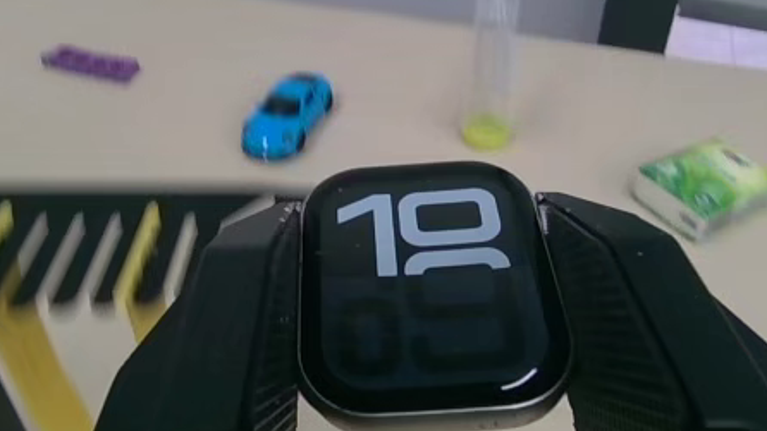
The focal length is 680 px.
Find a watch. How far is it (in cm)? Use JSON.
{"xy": [432, 328], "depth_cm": 8.7}
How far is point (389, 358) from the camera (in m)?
0.085
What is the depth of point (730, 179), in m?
0.432
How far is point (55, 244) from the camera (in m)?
0.183
